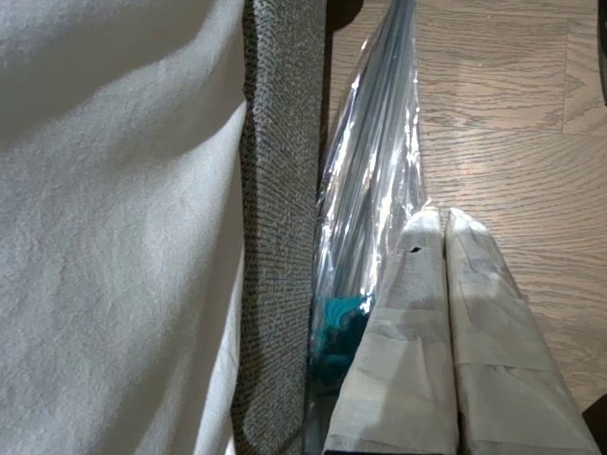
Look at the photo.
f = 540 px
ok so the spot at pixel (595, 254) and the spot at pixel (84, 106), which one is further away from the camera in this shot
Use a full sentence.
Between the spot at pixel (595, 254) and the spot at pixel (84, 106), the one lying at greater depth is the spot at pixel (595, 254).

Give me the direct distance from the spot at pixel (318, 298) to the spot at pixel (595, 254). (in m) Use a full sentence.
The distance separating the spot at pixel (318, 298) and the spot at pixel (595, 254) is roughly 0.311 m.

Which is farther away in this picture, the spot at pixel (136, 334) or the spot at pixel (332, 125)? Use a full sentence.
Of the spot at pixel (136, 334) and the spot at pixel (332, 125), the camera is farther from the spot at pixel (332, 125).

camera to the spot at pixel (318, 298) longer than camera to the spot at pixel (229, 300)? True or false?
true

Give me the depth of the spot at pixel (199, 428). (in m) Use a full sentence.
In camera coordinates, the spot at pixel (199, 428) has a depth of 0.225 m.

